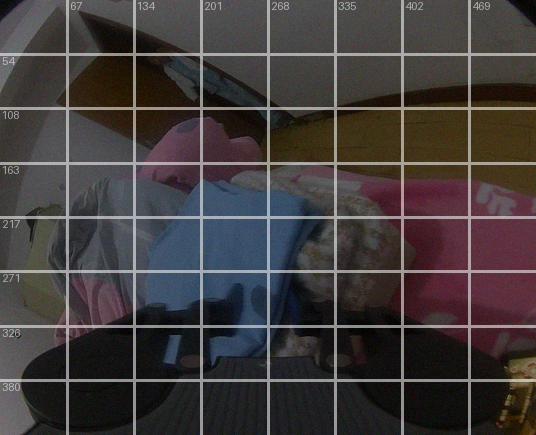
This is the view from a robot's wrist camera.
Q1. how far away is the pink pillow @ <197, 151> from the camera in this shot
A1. 43.4 centimeters

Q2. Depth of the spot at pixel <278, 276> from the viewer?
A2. 12.1 centimeters

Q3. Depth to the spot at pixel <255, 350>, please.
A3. 12.2 centimeters

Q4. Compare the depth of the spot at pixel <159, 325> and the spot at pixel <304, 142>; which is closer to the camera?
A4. the spot at pixel <159, 325>

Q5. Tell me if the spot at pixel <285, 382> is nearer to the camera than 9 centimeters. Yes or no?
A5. yes

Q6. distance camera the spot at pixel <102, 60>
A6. 151.8 centimeters

